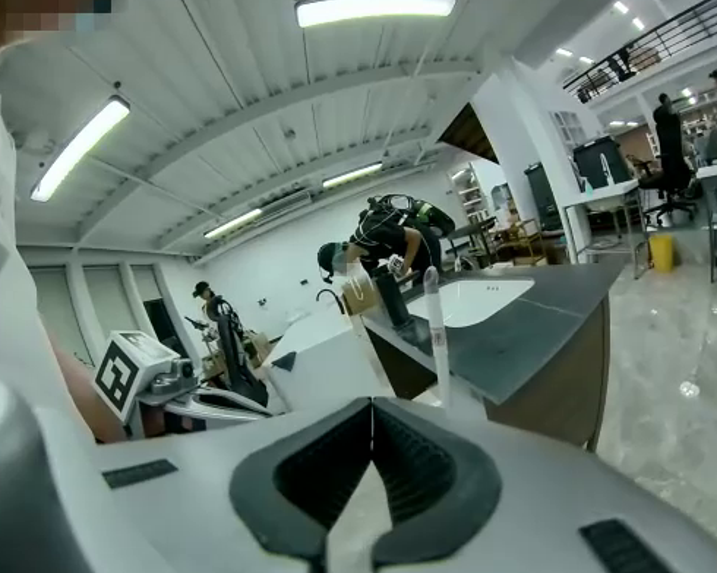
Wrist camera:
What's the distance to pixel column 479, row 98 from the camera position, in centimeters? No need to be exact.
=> Roughly 234 cm from the viewpoint.
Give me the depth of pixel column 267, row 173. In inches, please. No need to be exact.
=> That's 125 in.
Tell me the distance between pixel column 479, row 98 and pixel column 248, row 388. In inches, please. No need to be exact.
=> Looks like 170 in.
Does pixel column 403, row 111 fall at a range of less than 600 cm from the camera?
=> yes
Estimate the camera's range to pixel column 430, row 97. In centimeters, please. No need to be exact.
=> Around 256 cm.
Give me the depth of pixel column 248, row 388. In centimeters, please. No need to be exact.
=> Somewhere near 135 cm.
